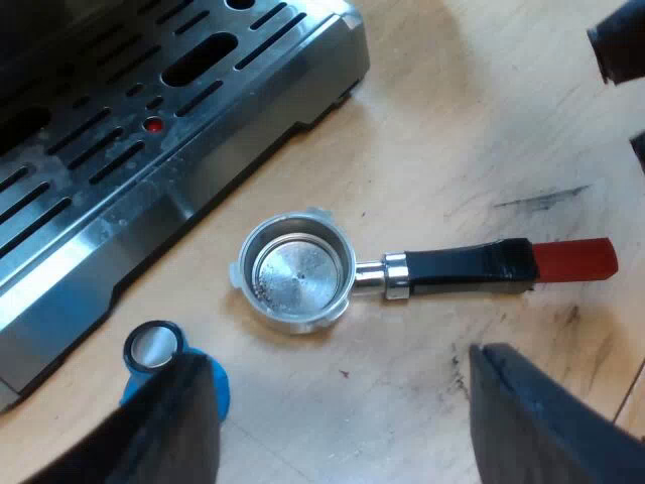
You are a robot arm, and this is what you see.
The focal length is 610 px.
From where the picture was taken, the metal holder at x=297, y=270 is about 33.2 centimetres away.
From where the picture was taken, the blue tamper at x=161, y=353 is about 24.9 centimetres away.
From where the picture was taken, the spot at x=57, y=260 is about 28.7 centimetres away.
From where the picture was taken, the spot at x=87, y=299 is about 30.3 centimetres away.
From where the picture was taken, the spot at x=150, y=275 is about 34.8 centimetres away.
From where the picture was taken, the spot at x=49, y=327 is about 29.0 centimetres away.
